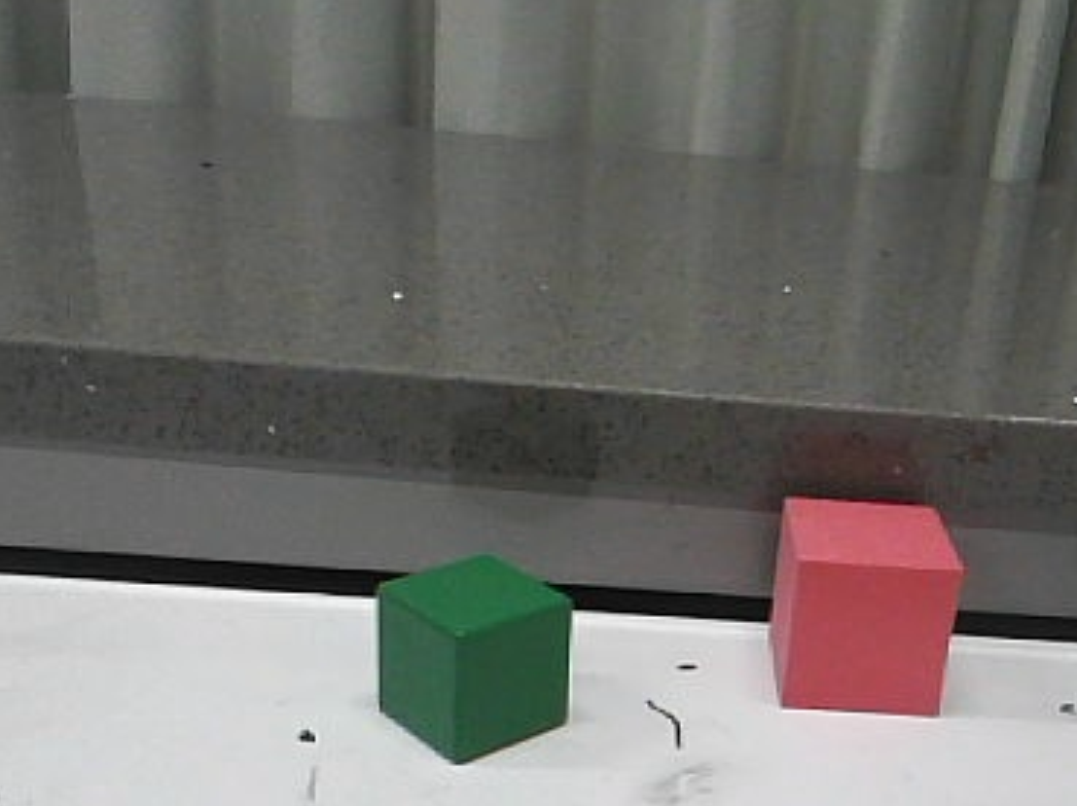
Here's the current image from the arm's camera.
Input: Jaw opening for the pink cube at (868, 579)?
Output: 64 millimetres
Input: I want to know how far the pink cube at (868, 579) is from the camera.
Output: 504 millimetres
